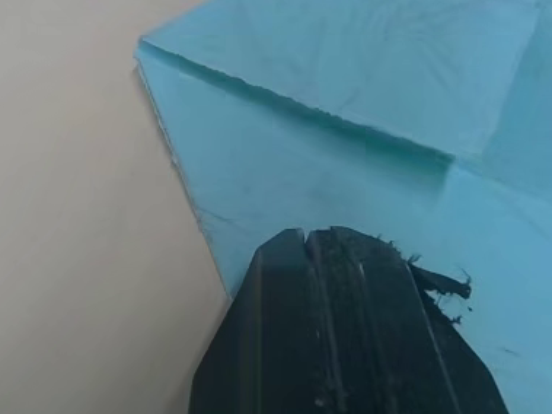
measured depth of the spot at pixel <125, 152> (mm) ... 111
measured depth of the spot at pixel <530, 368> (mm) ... 86
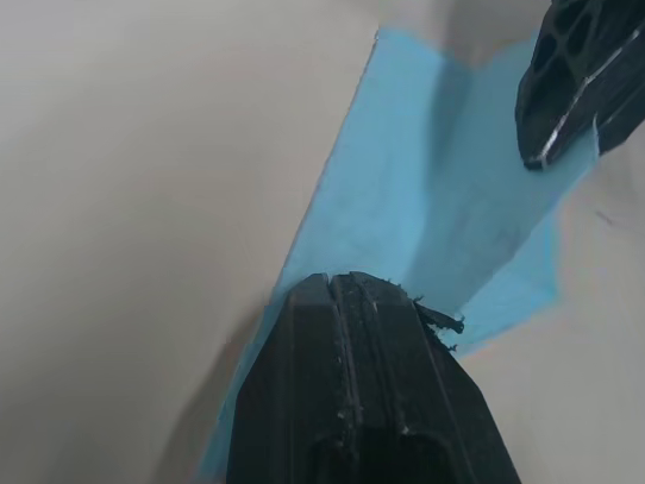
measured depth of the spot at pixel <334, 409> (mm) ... 57
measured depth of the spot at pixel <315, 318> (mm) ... 69
